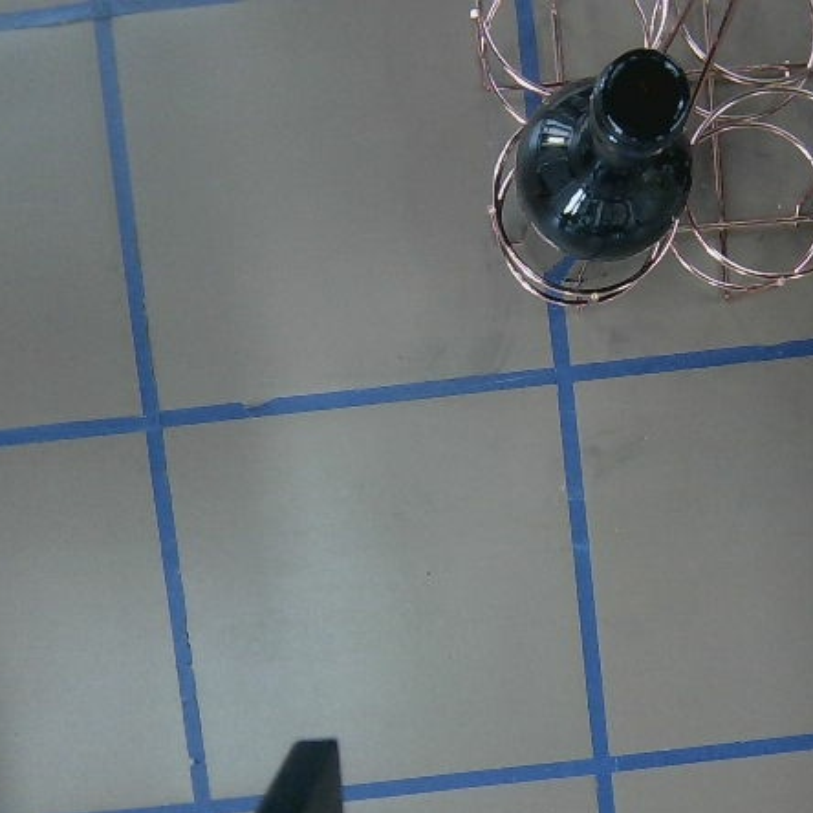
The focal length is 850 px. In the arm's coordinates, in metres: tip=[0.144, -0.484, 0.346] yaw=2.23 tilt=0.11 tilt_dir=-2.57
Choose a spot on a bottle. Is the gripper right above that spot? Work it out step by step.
Bottle: pixel (597, 127)
Going straight down, the gripper lands at: (548, 533)
Error right in the picture ≈ 0.012 m
Error up in the picture ≈ 0.150 m
Picture right, in the arm's axes = (cos(yaw), sin(yaw)) = (cos(2.23), sin(2.23)) = (-0.612, 0.790)
Picture up, in the arm's axes = (-sin(yaw), cos(yaw)) = (-0.790, -0.612)
Move = error right * picture right + error up * picture up = 0.012 * (-0.612, 0.790) + 0.150 * (-0.790, -0.612) = (-0.126, -0.082) m
Goal = tip + move = (0.144, -0.484) + (-0.126, -0.082) = (0.018, -0.566) m
Length of the move = sqrt((-0.126)^2 + (-0.082)^2) = 0.150 m
Lined up (within 0.02 m)? 0.150 >= 0.02, so no
